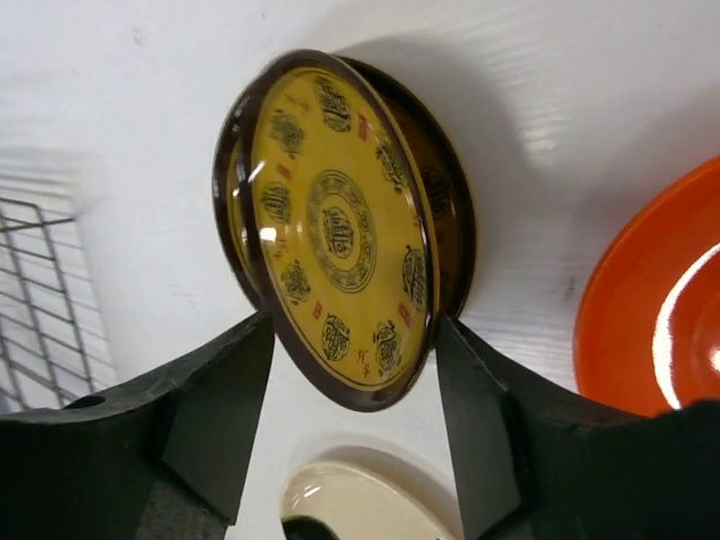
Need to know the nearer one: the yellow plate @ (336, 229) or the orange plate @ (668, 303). orange plate
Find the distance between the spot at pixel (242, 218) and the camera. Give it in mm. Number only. 229
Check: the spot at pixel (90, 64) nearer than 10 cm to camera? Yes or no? No.
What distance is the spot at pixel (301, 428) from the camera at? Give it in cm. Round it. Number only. 31
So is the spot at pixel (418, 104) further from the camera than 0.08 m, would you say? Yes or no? Yes.
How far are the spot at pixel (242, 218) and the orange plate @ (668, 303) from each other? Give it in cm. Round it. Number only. 19
